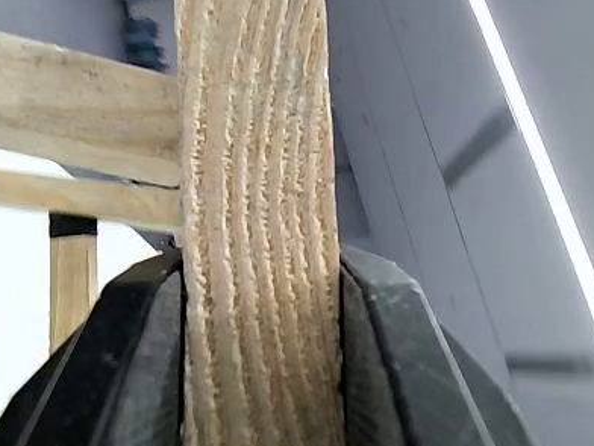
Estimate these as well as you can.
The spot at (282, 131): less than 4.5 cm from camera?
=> no
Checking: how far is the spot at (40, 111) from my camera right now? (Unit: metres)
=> 0.095 m
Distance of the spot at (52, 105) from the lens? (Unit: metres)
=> 0.096 m
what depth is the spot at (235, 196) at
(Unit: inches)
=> 3.3 in
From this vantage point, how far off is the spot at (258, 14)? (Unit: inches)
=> 3.6 in
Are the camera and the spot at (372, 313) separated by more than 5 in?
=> no
